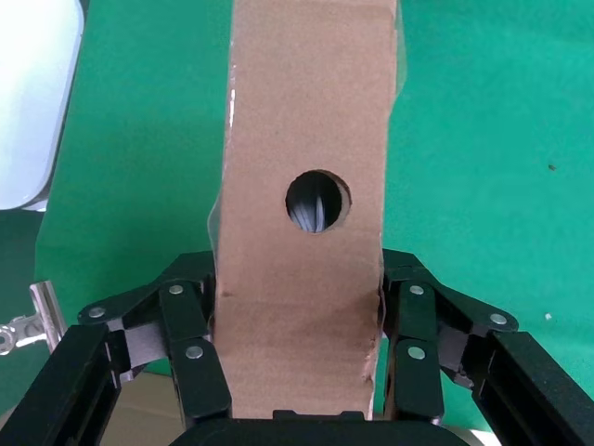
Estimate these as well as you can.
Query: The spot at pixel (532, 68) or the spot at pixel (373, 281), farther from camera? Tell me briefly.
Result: The spot at pixel (532, 68) lies farther out.
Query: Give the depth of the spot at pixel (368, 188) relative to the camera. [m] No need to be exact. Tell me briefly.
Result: 0.12 m from the camera.
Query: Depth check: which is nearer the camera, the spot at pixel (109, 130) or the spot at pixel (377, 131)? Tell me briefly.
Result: The spot at pixel (377, 131) is the nearer one.
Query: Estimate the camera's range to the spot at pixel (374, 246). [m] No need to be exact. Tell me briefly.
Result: It's 0.12 m away.
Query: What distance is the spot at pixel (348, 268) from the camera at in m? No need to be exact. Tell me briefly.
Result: Maybe 0.12 m.
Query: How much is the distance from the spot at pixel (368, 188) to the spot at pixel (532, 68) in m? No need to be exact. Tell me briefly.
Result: I get 0.37 m.
